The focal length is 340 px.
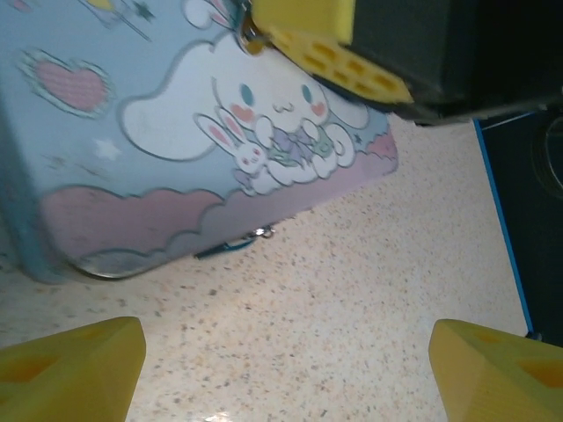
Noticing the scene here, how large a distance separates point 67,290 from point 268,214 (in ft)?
0.293

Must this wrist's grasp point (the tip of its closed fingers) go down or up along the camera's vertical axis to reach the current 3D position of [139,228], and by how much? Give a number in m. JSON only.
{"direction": "up", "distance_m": 0.030}

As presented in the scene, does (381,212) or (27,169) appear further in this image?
(381,212)

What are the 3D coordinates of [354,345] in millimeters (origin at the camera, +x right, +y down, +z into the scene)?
(53, 98, 248)

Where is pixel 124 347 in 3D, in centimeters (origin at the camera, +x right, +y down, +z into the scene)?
(-3.9, 3.4, 8.4)

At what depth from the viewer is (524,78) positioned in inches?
3.82

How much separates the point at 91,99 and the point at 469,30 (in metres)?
0.115

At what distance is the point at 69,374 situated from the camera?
0.208ft

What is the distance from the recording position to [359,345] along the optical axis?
25.2cm

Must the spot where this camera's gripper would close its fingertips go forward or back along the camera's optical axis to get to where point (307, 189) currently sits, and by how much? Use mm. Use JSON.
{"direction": "forward", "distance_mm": 42}

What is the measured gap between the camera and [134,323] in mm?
88

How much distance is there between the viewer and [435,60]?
0.347 feet

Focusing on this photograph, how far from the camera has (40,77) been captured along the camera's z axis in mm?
78

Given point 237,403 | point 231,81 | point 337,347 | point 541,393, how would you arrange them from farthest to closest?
point 337,347
point 237,403
point 231,81
point 541,393

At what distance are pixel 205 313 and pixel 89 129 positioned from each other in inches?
4.61

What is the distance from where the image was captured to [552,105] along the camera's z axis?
93 mm

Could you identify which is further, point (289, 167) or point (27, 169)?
point (289, 167)

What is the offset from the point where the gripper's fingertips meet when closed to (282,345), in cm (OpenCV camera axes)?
(0.0, 4.7, 11.2)

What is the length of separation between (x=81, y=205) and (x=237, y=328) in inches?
4.96

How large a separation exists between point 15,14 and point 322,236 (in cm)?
20.5

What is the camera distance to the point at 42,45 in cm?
7.9

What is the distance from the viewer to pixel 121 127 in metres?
0.090

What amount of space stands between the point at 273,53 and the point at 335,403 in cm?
21.2

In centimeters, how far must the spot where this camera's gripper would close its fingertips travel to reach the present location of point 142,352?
4.0

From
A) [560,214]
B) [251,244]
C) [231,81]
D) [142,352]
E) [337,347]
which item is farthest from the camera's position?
[560,214]

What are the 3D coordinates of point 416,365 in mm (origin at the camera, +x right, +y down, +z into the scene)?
(119, 136, 299)

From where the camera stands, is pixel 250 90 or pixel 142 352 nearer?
pixel 142 352
